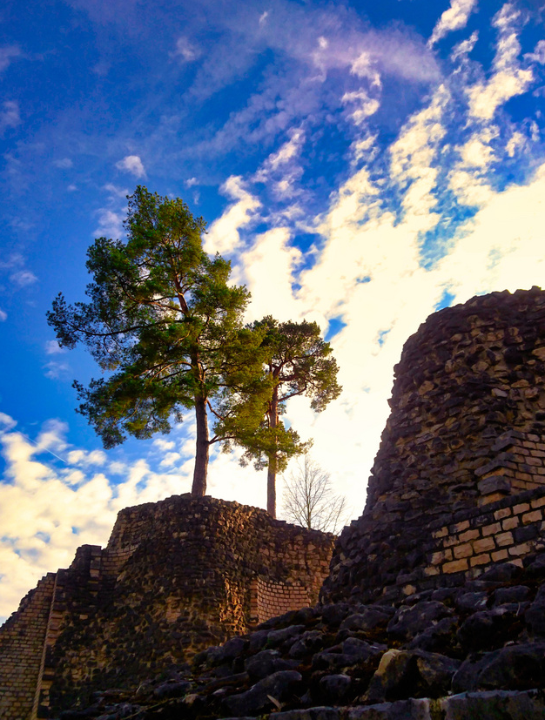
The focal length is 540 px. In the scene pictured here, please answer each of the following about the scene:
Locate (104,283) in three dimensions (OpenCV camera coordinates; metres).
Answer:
(-5.59, -2.51, 18.31)

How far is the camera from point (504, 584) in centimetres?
311

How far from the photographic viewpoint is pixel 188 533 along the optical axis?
14.2m

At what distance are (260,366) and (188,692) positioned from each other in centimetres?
1539

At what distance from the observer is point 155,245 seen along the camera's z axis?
62.5 feet

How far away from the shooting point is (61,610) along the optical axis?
1366 centimetres

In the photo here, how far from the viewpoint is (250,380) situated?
60.9 ft

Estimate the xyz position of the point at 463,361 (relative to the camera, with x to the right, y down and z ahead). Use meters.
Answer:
(3.15, 0.04, 8.90)

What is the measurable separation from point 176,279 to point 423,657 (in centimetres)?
1784

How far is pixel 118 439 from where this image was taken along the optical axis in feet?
60.1

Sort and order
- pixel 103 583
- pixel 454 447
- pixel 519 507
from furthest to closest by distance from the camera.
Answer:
pixel 103 583 > pixel 454 447 > pixel 519 507

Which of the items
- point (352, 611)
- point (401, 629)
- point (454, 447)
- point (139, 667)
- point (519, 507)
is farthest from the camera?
point (139, 667)

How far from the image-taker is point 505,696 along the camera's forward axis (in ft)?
5.66

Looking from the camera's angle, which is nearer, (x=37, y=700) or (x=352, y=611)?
(x=352, y=611)

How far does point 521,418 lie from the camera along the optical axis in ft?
26.0

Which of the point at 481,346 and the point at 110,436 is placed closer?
the point at 481,346

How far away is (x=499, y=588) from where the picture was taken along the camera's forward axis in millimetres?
2982

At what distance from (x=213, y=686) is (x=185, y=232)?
58.0 ft

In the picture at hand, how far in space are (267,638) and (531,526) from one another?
246 cm

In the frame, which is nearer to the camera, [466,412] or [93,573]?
[466,412]

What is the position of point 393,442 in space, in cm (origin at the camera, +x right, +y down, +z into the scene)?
(198, 136, 874)

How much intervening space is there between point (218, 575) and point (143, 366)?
24.9 feet

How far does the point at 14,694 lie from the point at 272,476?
10566 mm
